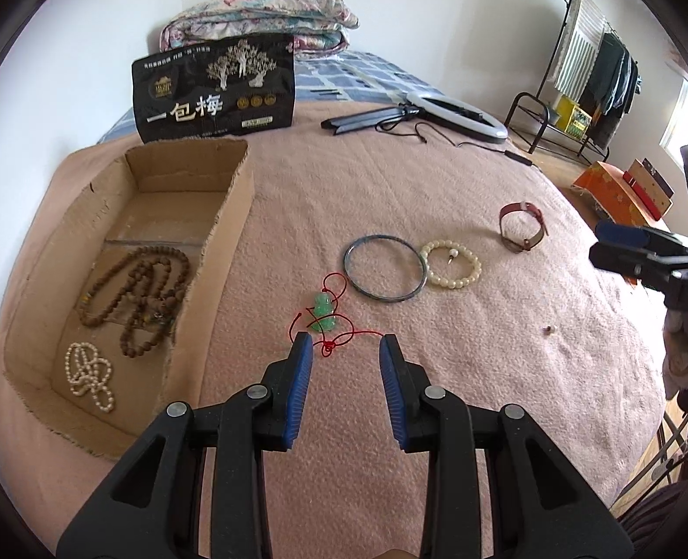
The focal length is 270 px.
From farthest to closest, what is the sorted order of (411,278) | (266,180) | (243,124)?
(243,124), (266,180), (411,278)

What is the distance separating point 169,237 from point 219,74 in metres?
0.241

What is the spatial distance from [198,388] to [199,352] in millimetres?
25

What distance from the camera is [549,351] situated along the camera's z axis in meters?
0.194

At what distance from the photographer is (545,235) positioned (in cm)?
29.2

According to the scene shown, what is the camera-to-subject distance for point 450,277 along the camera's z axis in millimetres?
228

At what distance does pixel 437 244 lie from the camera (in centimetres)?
24.6

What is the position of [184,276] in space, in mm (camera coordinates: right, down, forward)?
(-125, -2, 186)

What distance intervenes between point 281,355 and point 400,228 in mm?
162

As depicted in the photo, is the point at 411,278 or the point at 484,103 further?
the point at 484,103

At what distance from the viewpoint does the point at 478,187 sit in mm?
327

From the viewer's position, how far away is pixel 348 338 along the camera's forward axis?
185mm

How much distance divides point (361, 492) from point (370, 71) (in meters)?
1.077

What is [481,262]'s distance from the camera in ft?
0.798

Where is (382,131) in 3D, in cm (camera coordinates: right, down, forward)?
(6.2, -23.6, 38.4)

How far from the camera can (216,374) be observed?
0.514 ft

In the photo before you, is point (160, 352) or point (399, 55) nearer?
point (160, 352)

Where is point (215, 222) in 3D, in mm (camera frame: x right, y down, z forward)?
(-78, -34, 148)

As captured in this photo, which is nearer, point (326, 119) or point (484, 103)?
point (326, 119)

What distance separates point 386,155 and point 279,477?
0.368 m

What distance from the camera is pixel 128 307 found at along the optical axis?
0.534 ft

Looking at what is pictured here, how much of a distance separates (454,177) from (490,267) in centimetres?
15.6

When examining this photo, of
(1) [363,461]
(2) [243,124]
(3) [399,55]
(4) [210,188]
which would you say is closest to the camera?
(1) [363,461]
